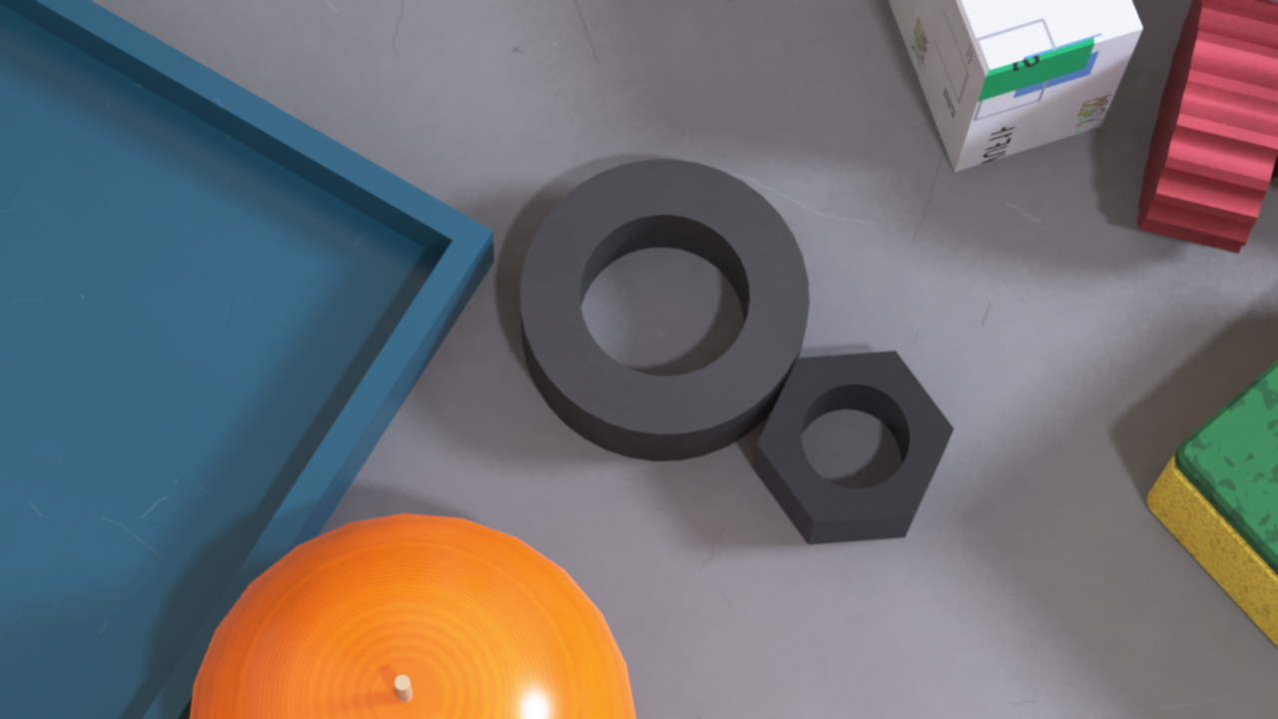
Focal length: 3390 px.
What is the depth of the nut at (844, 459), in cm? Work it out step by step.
Real size ≈ 4.0 cm
Opposite edges: (806, 543), (895, 350)
Size in pixels = sqrt((895 - 806)^2 + (543 - 350)^2) = 213 px
Distance from the camera = focal length * real size / size in pixels = 3390 * 4.0 / 213 = 63.7 cm
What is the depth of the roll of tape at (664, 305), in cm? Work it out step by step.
Real size ≈ 5.7 cm
Opposite edges: (664, 159), (664, 460)
Size in pixels = 460 - 159 = 301 px
Distance from the camera = focal length * real size / size in pixels = 3390 * 5.7 / 301 = 64.2 cm
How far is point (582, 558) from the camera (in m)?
0.64
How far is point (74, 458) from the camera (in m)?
0.64
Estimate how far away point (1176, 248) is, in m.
0.66
